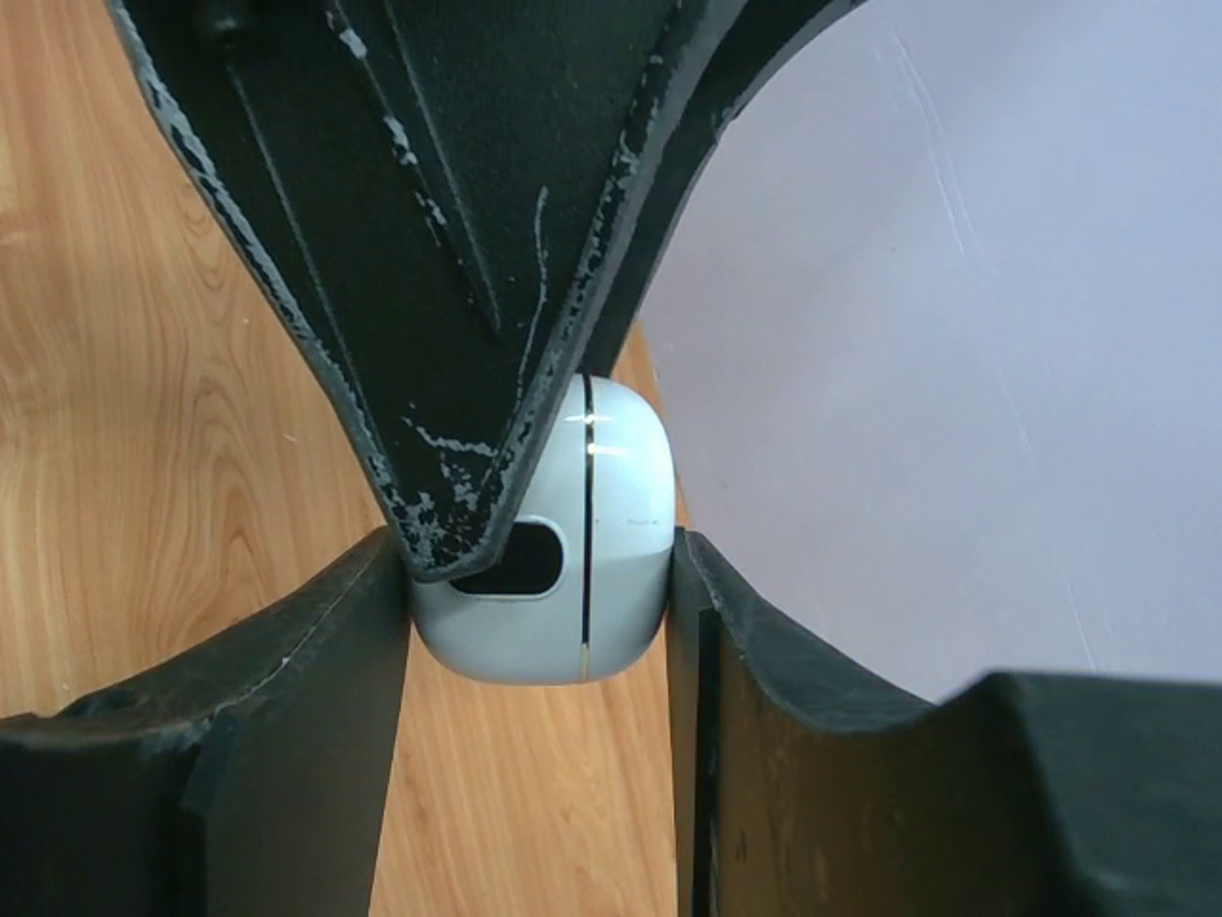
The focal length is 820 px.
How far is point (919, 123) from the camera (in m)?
0.47
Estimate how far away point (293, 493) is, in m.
0.41
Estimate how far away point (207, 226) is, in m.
0.42
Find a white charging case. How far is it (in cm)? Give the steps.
Location: (600, 554)
Edges: (480, 679), (667, 440)
Apparent size = sqrt((667 - 480)**2 + (679 - 440)**2) = 303 px
Physical size ~ 5.0 cm
Depth = focal length * physical size / apparent size = 820 * 5.0 / 303 = 13.5 cm
